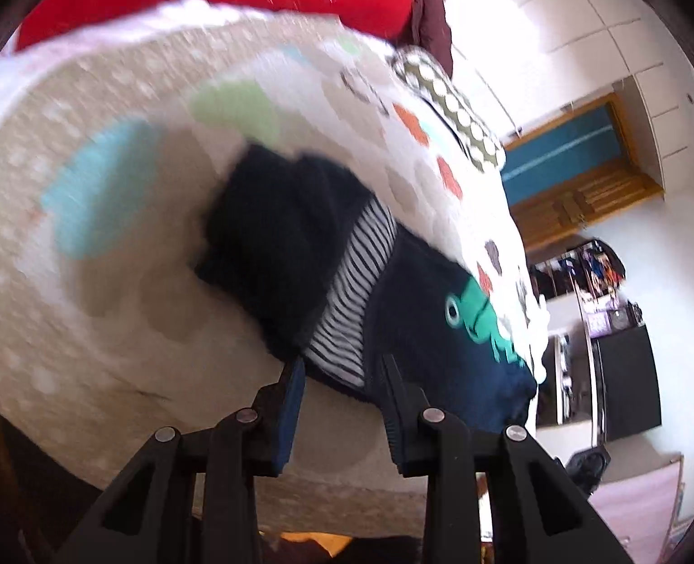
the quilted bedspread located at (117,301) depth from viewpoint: 3.9 inches.
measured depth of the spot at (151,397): 4.1 inches.
